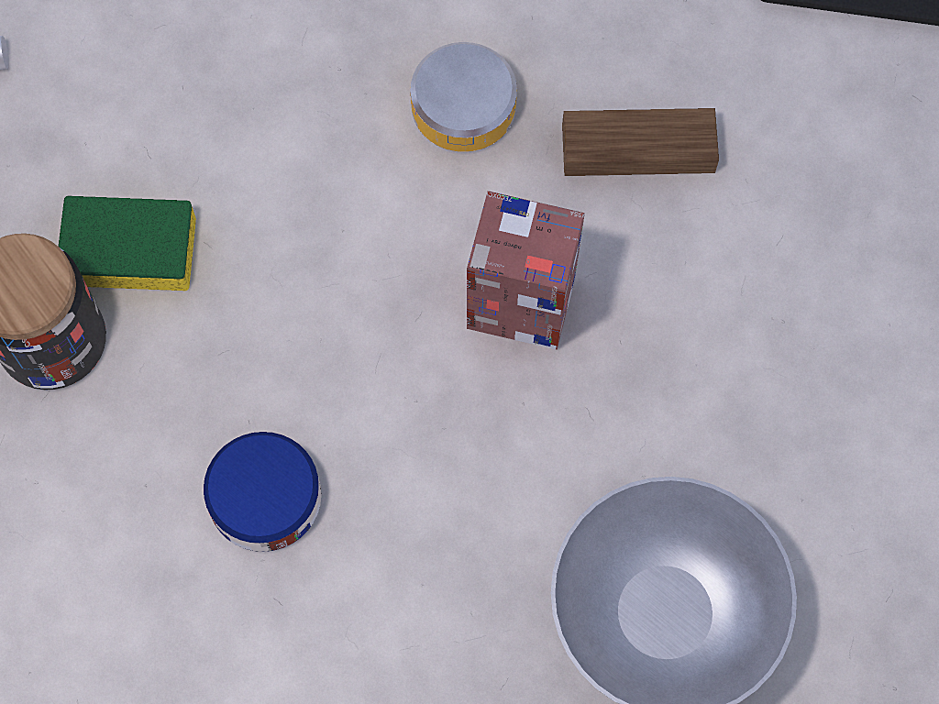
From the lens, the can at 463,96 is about one hundred forty-eight centimetres away.
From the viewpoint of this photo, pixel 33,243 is one hundred thirty-four centimetres away.
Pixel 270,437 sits one hundred thirty-eight centimetres from the camera.
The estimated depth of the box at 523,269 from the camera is one hundred thirty-three centimetres.
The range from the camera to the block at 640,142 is one hundred forty-eight centimetres.
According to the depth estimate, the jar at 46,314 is one hundred thirty-two centimetres from the camera.
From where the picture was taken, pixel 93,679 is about one hundred thirty-six centimetres away.
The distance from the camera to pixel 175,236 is one hundred forty-four centimetres.
